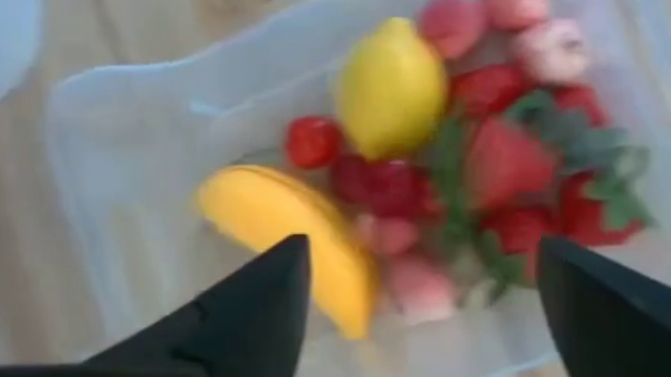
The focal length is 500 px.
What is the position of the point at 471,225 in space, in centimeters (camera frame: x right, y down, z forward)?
(5.2, 1.4, 18.8)

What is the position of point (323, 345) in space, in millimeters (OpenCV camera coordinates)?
(-5, 73, 240)

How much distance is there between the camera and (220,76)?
0.819ft

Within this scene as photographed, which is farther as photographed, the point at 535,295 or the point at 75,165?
the point at 75,165

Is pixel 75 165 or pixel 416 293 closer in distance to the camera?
pixel 416 293

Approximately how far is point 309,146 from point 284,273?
13.1cm

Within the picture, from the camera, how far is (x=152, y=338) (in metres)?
0.065

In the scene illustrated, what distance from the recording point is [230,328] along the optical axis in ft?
0.221

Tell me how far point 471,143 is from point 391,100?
3.4cm

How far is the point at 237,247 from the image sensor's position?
0.250m

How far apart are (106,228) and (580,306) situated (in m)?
0.242

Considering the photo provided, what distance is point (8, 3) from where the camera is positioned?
0.261 meters

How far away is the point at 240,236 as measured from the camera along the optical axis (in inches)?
8.46

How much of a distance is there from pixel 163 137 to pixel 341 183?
0.354ft

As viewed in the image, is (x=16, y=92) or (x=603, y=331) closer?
(x=603, y=331)

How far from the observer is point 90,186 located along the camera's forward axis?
27.2 centimetres

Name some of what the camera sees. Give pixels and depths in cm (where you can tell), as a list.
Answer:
- lemon (389, 86): 18.8 cm
- banana (285, 225)

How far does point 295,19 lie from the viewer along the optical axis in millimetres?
238
